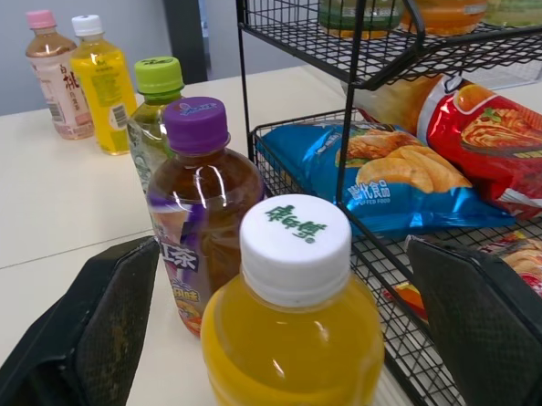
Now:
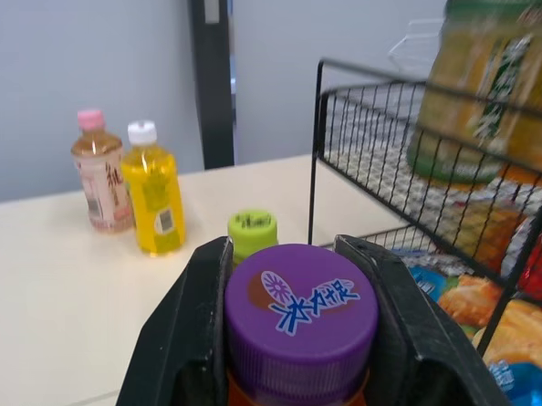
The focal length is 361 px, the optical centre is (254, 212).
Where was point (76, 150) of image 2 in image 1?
[30, 52]
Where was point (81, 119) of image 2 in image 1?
[30, 18]
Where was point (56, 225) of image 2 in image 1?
[25, 135]
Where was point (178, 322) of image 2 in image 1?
on the gripper
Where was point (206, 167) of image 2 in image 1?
hidden
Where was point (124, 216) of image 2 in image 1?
[87, 122]
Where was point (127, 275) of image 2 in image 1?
[87, 169]
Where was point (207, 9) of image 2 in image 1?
out of view
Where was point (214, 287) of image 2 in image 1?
on the gripper
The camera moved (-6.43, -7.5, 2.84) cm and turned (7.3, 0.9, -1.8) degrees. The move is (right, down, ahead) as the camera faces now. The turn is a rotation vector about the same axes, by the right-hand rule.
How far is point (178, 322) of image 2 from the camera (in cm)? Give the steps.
Same point in image 1: it moves with the camera, so can't triangulate
Depth by eye ≈ 6.2 cm
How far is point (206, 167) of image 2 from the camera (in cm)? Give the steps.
Same point in image 1: hidden, so can't triangulate
Depth by eye ≈ 79.6 cm
